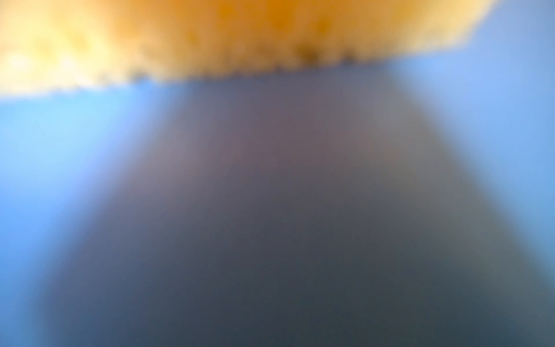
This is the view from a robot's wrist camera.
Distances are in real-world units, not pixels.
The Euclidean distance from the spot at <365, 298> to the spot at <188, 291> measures 44 millimeters.
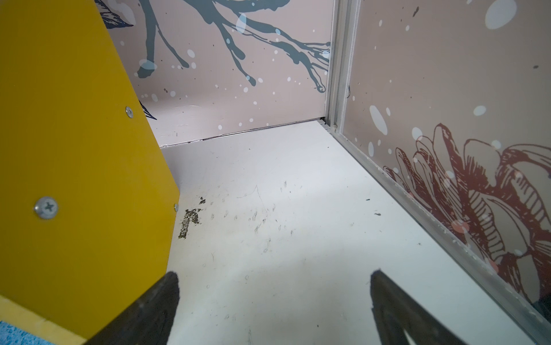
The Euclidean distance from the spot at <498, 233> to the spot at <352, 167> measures 180 millimeters.
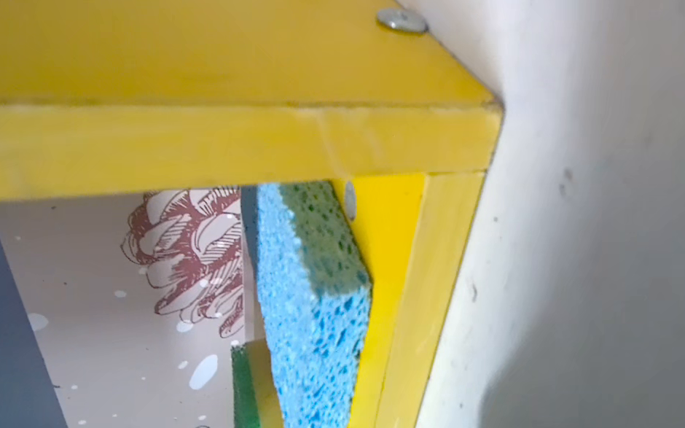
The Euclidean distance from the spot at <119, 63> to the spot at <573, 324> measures 71 millimeters.
